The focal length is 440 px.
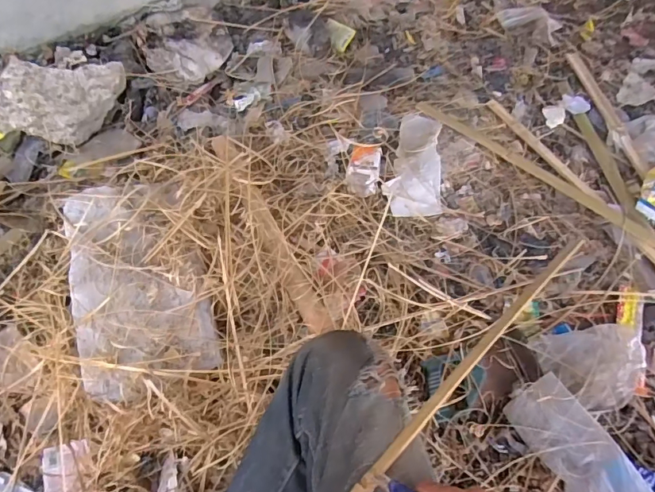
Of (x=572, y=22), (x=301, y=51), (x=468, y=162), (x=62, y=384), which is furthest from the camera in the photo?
(x=572, y=22)

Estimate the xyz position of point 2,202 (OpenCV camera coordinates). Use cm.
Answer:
(-60.2, -8.1, 79.7)

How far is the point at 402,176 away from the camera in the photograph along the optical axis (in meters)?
0.925

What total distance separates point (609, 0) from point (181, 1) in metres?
1.133

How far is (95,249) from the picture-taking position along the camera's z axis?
685 mm

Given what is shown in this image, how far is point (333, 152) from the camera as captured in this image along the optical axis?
36.80 inches

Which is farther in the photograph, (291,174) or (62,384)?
(291,174)

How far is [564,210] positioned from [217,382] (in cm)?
76.9

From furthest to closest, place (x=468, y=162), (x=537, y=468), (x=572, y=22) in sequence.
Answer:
(x=572, y=22), (x=468, y=162), (x=537, y=468)

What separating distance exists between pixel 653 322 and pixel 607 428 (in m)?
0.229

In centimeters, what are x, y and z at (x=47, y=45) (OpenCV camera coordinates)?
(-61.0, -43.5, 95.4)

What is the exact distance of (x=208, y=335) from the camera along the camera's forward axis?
0.672 m

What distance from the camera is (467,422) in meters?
0.729

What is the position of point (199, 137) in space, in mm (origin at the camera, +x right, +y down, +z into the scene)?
(-261, -221, 901)

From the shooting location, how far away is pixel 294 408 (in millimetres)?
515

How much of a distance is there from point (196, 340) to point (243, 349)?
0.073 metres

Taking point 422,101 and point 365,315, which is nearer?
point 365,315

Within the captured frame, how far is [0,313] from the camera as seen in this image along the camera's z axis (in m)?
0.714

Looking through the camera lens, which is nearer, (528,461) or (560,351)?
(528,461)

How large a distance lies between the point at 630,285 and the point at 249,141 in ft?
2.591

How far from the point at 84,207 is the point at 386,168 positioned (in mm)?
578

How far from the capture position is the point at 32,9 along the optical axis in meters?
0.883

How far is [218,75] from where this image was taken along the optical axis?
1027mm
